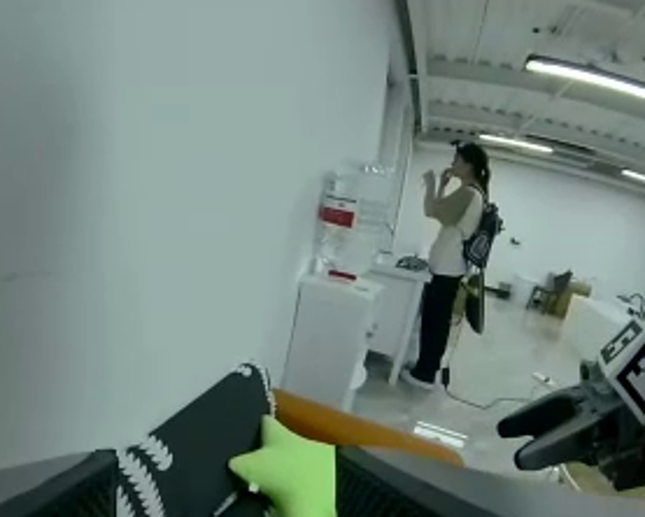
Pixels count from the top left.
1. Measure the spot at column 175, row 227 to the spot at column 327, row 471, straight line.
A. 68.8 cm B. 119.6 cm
A
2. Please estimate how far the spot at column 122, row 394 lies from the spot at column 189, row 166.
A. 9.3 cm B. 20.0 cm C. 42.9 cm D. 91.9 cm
C
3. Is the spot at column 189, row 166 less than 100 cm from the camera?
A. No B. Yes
B
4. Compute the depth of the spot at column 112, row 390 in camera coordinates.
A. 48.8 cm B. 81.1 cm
A
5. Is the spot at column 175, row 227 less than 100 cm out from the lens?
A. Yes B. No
A
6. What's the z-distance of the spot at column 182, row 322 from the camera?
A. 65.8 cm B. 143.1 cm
A
